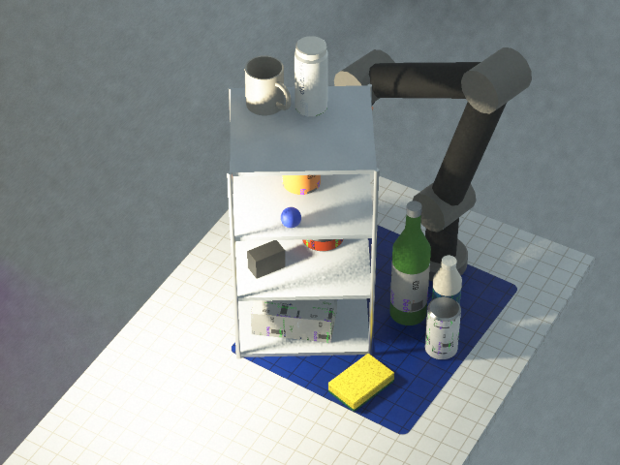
So how far away from us is the sponge located at (x=360, y=382) in this picture? Answer in a sentence.
I'd estimate 10.8 ft.

How far is the bottle located at (x=410, y=270) from where the picture was taken? Answer in a sentence.
Its depth is about 10.9 ft.

In this image, which is closer: the spot at (x=518, y=179) or the box located at (x=265, y=259)? Answer in a sentence.
The nearer one is the box located at (x=265, y=259).

If you stretched a string from the box located at (x=265, y=259) straight to the can located at (x=443, y=327), how long would it be? Tell me briefly.
1.2 ft

How far would I have to move to get from the sponge located at (x=360, y=382) to the bottle located at (x=410, y=270) in a straight line? Tell me briefly.
0.8 ft

what depth is the can located at (x=443, y=327) at
Answer in a sentence.
I'd estimate 10.8 ft.

Depth reading at the spot at (x=328, y=323)? Tell me briefly.
Around 10.9 ft.

